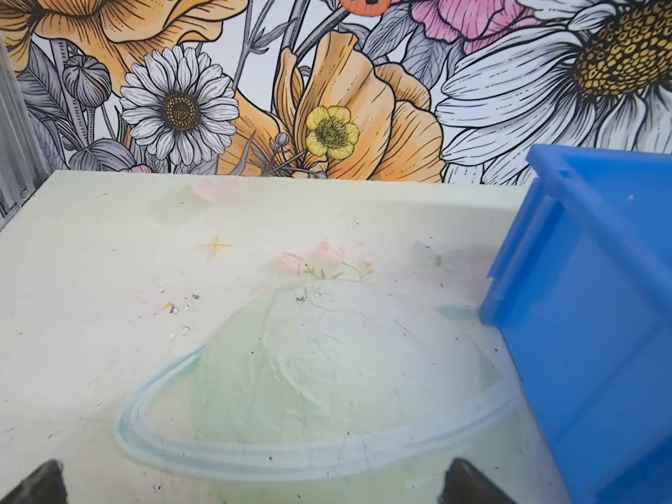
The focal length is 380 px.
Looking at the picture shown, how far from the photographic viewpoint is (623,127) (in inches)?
19.21

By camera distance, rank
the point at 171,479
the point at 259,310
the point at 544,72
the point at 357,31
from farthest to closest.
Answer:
the point at 544,72
the point at 357,31
the point at 259,310
the point at 171,479

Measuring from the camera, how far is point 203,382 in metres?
0.23

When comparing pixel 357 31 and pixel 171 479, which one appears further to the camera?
pixel 357 31

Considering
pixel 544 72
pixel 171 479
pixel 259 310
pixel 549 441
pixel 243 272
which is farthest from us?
pixel 544 72

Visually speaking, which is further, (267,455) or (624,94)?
(624,94)

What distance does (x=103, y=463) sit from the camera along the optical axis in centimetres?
18.0

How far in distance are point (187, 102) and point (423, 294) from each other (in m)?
0.30

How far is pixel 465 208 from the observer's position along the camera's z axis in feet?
1.41

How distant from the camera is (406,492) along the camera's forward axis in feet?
0.67

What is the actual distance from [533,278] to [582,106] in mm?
286

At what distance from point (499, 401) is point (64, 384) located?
0.27 meters

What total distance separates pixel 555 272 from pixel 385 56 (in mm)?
263

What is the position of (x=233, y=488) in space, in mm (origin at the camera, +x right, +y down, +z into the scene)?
(-52, 113, 185)

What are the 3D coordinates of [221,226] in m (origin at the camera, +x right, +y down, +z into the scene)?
(-0.111, -0.022, 0.353)

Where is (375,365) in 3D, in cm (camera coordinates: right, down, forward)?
(2.3, 7.0, 25.9)

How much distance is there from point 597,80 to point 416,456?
16.13 inches

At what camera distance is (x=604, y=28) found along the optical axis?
423 mm

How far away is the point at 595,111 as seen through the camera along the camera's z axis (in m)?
0.47

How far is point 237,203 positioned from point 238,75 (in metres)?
0.12

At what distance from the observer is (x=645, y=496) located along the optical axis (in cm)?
16.1

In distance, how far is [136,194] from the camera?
14.81 inches

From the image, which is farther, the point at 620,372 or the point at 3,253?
the point at 3,253
